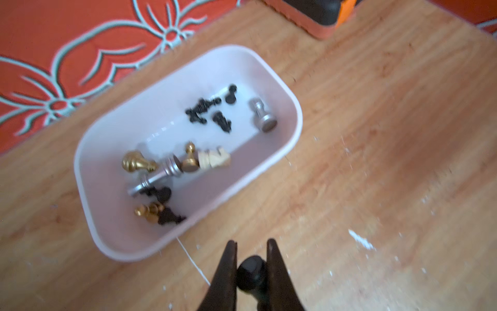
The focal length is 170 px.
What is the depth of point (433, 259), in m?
0.19
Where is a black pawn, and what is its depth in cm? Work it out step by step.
Pixel: (230, 98)
Endpoints: (230, 104), (231, 84)
Apparent size = sqrt((231 - 230)**2 + (104 - 84)**2) = 20 px
True size ~ 3.1 cm
Distance from the camera = focal length * true size / apparent size = 170 * 3.1 / 20 = 26.4 cm
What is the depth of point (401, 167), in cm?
22.6
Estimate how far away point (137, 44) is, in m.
0.32
